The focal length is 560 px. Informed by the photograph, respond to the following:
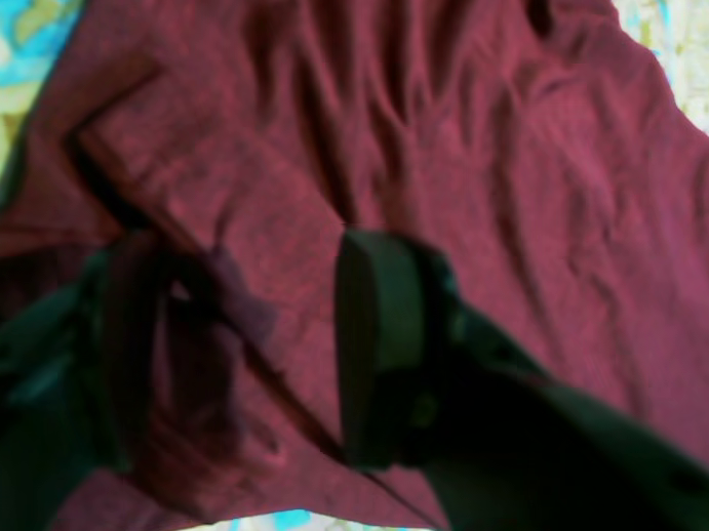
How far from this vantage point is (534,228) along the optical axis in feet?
0.840

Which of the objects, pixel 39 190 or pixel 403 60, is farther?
pixel 403 60

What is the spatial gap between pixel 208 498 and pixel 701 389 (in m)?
0.353

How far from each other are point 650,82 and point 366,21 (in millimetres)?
180

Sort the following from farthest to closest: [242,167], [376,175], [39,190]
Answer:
[376,175], [242,167], [39,190]

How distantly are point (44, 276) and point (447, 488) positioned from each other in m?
0.099

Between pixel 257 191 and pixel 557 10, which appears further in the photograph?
pixel 557 10

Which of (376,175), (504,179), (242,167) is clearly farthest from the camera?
(504,179)

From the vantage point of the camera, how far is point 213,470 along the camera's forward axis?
0.140 metres

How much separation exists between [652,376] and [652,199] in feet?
0.327

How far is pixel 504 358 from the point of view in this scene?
0.084 metres

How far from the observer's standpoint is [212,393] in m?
0.143

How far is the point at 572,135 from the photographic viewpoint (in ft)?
0.893

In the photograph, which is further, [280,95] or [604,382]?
[604,382]

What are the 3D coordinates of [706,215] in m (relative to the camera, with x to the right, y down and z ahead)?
(0.202, -0.028, 0.363)

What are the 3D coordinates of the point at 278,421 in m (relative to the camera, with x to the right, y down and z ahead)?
(-0.022, 0.045, 0.158)

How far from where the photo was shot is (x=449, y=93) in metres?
0.217

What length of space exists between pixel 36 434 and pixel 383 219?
142 mm

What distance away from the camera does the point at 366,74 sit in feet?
0.624

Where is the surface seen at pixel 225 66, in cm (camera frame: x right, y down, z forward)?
(-3.7, -5.7, 15.9)

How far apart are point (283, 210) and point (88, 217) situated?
0.056 meters

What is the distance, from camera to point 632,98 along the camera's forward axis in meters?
0.299

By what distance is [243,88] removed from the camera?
16.3 centimetres
